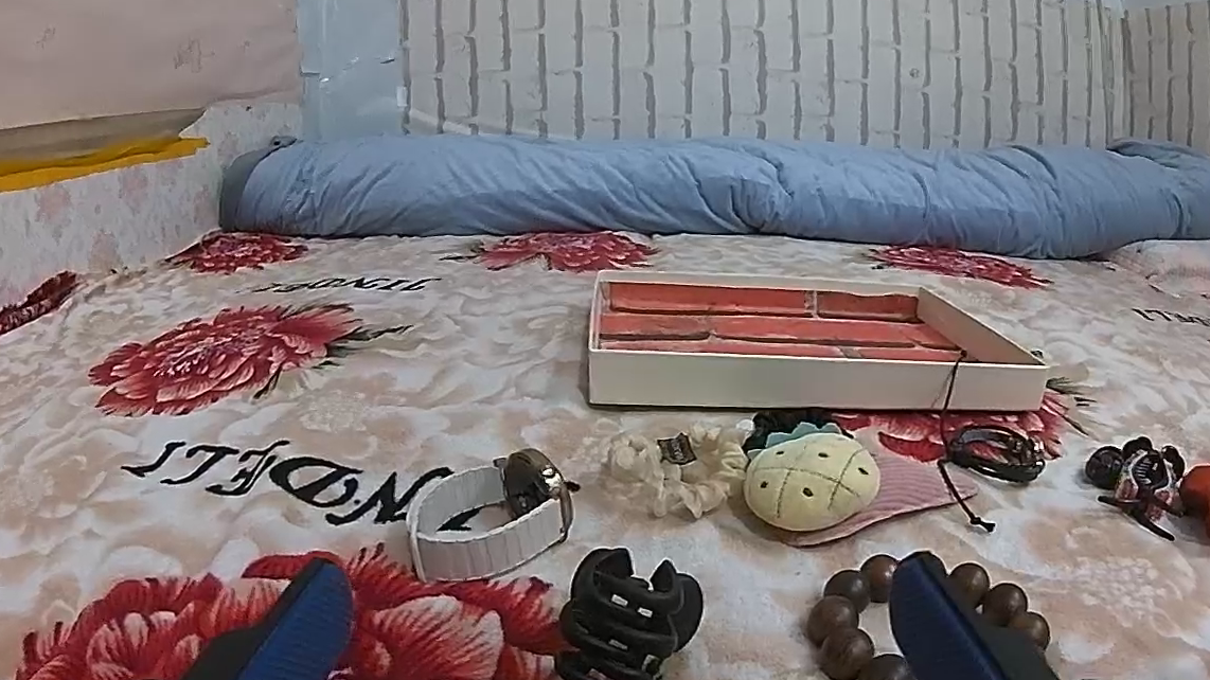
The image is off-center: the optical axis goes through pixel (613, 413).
> Where in 3D space is the pink pouch, relative to the camera? Use the camera axes x right, y down, z forward and give the answer in metres.
(0.150, 0.057, 0.291)
> Suppose the camera sits at the origin with axes x right, y down, z forward. Where, in metres, is the pineapple plush?
(0.081, 0.047, 0.269)
